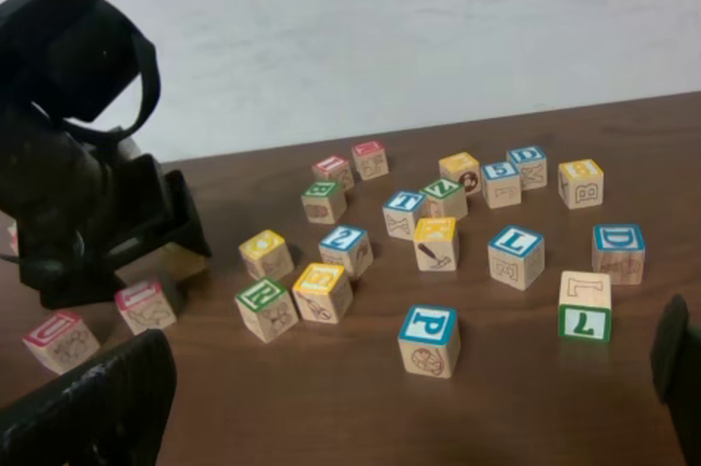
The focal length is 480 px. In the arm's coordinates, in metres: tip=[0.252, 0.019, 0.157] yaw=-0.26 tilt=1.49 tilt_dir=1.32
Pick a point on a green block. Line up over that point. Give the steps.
Green block: pixel (583, 320)
Spot straight below the gripper: below the picture
Gap right in the picture: about 0.080 m
Gap up in the picture: about 0.152 m
Picture right, in the arm's axes = (cos(yaw), sin(yaw)) = (cos(-0.26), sin(-0.26)) = (0.966, -0.257)
Picture up, in the arm's axes = (-sin(yaw), cos(yaw)) = (0.257, 0.966)
Move = gap right * picture right + gap up * picture up = 0.080 * (0.966, -0.257) + 0.152 * (0.257, 0.966) = (0.116, 0.126) m
New position = tip + move = (0.252, 0.019) + (0.116, 0.126) = (0.368, 0.145) m
Length of the move = sqrt(0.116^2 + 0.126^2) = 0.171 m
Lined up to begin with (within 0.02 m)? 0.171 >= 0.02, so no
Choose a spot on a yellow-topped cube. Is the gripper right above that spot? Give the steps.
Yellow-topped cube: pixel (436, 232)
Spot straight below the gripper: below the picture
Gap right in the picture: about -0.004 m
Gap up in the picture: about 0.243 m
Picture right, in the arm's axes = (cos(yaw), sin(yaw)) = (cos(-0.26), sin(-0.26)) = (0.966, -0.257)
Picture up, in the arm's axes = (-sin(yaw), cos(yaw)) = (0.257, 0.966)
Move = gap right * picture right + gap up * picture up = -0.004 * (0.966, -0.257) + 0.243 * (0.257, 0.966) = (0.059, 0.236) m
New position = tip + move = (0.252, 0.019) + (0.059, 0.236) = (0.311, 0.255) m
Length of the move = sqrt(0.059^2 + 0.236^2) = 0.243 m
Lined up (within 0.02 m)? 0.243 >= 0.02, so no
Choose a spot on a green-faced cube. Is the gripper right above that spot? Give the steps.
Green-faced cube: pixel (264, 303)
Spot straight below the gripper: below the picture
Gap right in the picture: about -0.125 m
Gap up in the picture: about 0.187 m
Picture right, in the arm's axes = (cos(yaw), sin(yaw)) = (cos(-0.26), sin(-0.26)) = (0.966, -0.257)
Picture up, in the arm's axes = (-sin(yaw), cos(yaw)) = (0.257, 0.966)
Move = gap right * picture right + gap up * picture up = -0.125 * (0.966, -0.257) + 0.187 * (0.257, 0.966) = (-0.073, 0.213) m
New position = tip + move = (0.252, 0.019) + (-0.073, 0.213) = (0.179, 0.232) m
Length of the move = sqrt((-0.073)^2 + 0.213^2) = 0.225 m
Lined up (within 0.02 m)? 0.225 >= 0.02, so no
